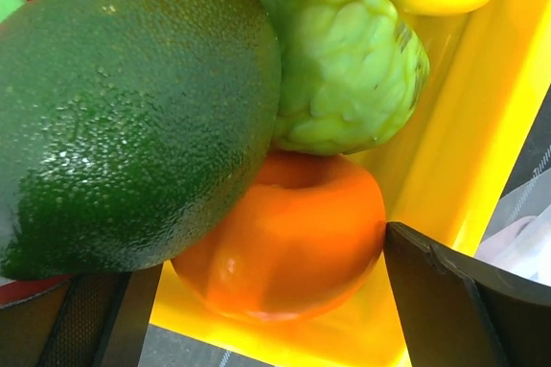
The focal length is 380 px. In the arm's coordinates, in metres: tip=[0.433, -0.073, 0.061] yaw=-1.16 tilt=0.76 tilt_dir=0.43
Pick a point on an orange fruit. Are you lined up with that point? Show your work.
Orange fruit: pixel (283, 240)
Where the gripper would land if lowered vertically: (274, 230)
Gap right in the image ≈ 0.004 m
Gap up in the image ≈ 0.007 m, ignoring height (the point only appears below the landing spot because of the viewpoint)
Image right, in the arm's axes = (cos(yaw), sin(yaw)) = (cos(-1.16), sin(-1.16)) = (0.399, -0.917)
Image up, in the arm's axes = (-sin(yaw), cos(yaw)) = (0.917, 0.399)
Move = gap right · image right + gap up · image up = 0.004 · (0.399, -0.917) + 0.007 · (0.917, 0.399) = (0.008, -0.001) m
New position = tip + move = (0.433, -0.073) + (0.008, -0.001) = (0.441, -0.074) m
Distance to move = √(0.008² + (-0.001)²) = 0.008 m
Lined up (within 0.02 m)? 0.008 < 0.02, so yes
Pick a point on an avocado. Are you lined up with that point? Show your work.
Avocado: pixel (119, 115)
Where the gripper would land if lowered vertically: (274, 230)
Gap right in the image ≈ -0.027 m
Gap up in the image ≈ 0.040 m
Image right, in the arm's axes = (cos(yaw), sin(yaw)) = (cos(-1.16), sin(-1.16)) = (0.399, -0.917)
Image up, in the arm's axes = (-sin(yaw), cos(yaw)) = (0.917, 0.399)
Move = gap right · image right + gap up · image up = -0.027 · (0.399, -0.917) + 0.040 · (0.917, 0.399) = (0.026, 0.041) m
New position = tip + move = (0.433, -0.073) + (0.026, 0.041) = (0.459, -0.032) m
Distance to move = √(0.026² + 0.041²) = 0.049 m
Lined up (within 0.02 m)? 0.049 ≥ 0.02, so no
